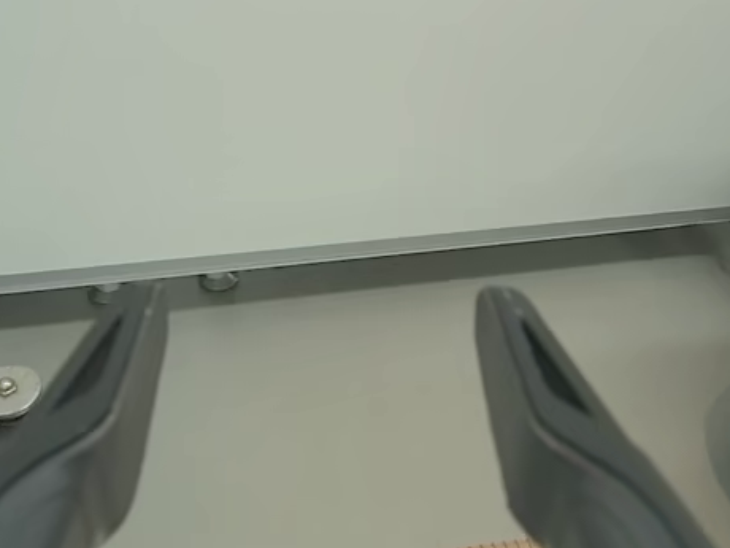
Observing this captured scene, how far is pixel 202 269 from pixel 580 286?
0.392 metres

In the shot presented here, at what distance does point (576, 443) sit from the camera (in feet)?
0.263

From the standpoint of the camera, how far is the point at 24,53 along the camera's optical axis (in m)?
0.505

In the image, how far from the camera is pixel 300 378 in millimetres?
680

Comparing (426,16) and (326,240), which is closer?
(426,16)

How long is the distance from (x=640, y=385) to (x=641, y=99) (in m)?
0.255

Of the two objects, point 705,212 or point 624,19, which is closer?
point 624,19

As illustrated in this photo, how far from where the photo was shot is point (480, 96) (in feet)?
2.103

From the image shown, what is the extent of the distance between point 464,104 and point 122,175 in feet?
0.922

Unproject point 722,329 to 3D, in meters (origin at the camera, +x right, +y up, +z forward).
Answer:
(0.352, -0.054, 0.791)

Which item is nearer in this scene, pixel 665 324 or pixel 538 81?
pixel 538 81

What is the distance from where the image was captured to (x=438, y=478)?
2.026 feet

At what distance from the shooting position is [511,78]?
63.9 cm

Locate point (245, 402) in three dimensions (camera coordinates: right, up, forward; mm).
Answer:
(-101, -109, 650)

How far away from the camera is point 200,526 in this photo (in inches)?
22.10

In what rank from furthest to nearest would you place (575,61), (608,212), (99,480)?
(608,212) → (575,61) → (99,480)

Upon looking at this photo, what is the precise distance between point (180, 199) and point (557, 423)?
22.37 inches

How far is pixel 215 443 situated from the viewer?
617 millimetres

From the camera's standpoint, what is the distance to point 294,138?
0.615 meters

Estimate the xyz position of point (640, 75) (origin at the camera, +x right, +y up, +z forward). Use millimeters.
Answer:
(234, 170, 678)

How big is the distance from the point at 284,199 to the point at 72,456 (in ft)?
1.911

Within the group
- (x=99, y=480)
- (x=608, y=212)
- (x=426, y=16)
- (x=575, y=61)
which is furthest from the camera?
(x=608, y=212)

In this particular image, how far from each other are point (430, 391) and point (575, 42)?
31.4 cm
